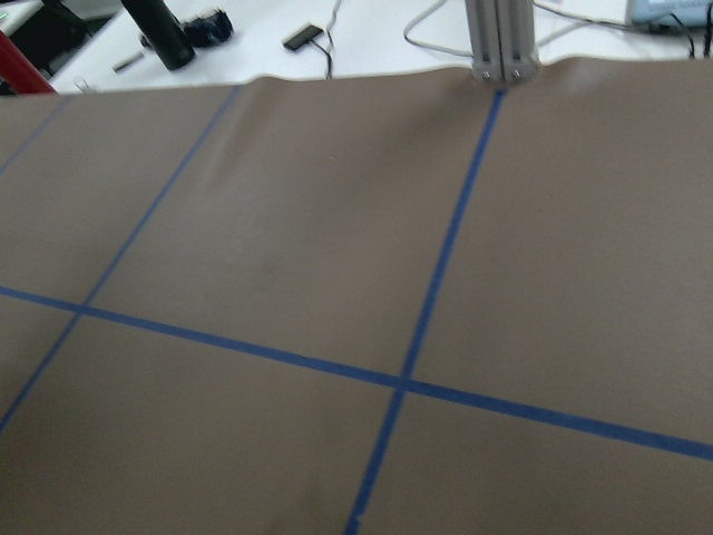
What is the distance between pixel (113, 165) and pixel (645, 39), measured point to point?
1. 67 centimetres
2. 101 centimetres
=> 1. 67 centimetres
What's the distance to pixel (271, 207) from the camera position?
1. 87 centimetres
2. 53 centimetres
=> 2. 53 centimetres
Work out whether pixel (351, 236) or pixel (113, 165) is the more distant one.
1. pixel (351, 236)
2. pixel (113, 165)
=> 2. pixel (113, 165)
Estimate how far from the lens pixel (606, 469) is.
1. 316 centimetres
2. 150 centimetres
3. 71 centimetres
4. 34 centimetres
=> 4. 34 centimetres
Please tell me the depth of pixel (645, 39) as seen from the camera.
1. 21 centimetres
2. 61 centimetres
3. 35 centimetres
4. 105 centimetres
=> 2. 61 centimetres
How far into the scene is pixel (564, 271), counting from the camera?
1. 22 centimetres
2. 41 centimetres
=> 2. 41 centimetres
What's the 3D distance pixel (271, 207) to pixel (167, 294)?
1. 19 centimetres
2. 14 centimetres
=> 2. 14 centimetres
